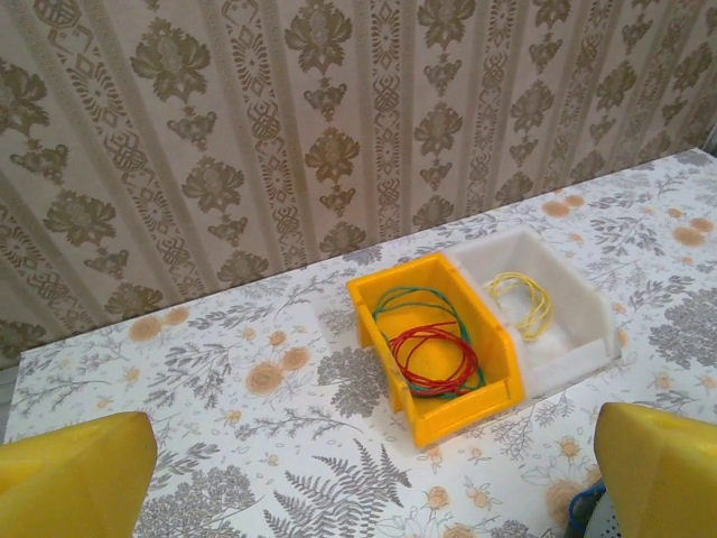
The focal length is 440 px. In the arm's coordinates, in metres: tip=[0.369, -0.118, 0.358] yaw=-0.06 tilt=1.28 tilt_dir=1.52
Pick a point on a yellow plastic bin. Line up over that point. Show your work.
Yellow plastic bin: pixel (459, 420)
Where the gripper would land: below the image
Error right in the image: about 0.073 m
Error up in the image: about 0.161 m
Image right, in the arm's axes = (cos(yaw), sin(yaw)) = (cos(-0.06), sin(-0.06)) = (0.998, -0.060)
Image up, in the arm's axes = (-sin(yaw), cos(yaw)) = (0.060, 0.998)
Move = error right * image right + error up * image up = 0.073 * (0.998, -0.060) + 0.161 * (0.060, 0.998) = (0.083, 0.156) m
Goal = tip + move = (0.369, -0.118) + (0.083, 0.156) = (0.452, 0.038) m
Length of the move = sqrt(0.083^2 + 0.156^2) = 0.177 m
Lined up before moving (within 0.02 m)? 0.177 >= 0.02, so no
